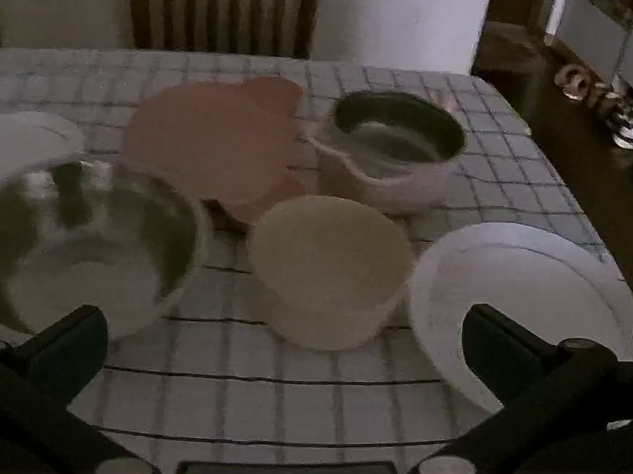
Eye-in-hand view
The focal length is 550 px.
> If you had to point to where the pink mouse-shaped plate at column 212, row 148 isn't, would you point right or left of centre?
right
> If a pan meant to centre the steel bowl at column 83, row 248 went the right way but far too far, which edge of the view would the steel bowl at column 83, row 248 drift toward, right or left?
right
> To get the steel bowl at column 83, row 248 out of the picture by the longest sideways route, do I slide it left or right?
right
